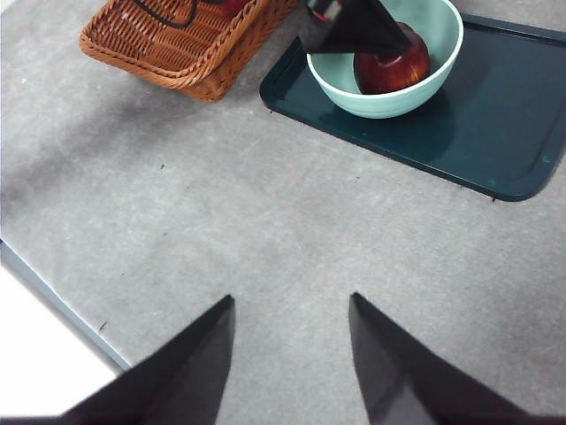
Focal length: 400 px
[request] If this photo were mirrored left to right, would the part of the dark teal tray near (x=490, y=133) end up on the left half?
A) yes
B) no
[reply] A
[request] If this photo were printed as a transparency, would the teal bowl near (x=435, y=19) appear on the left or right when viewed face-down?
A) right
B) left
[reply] B
